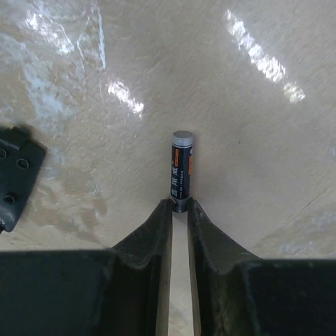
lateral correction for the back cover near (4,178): Left
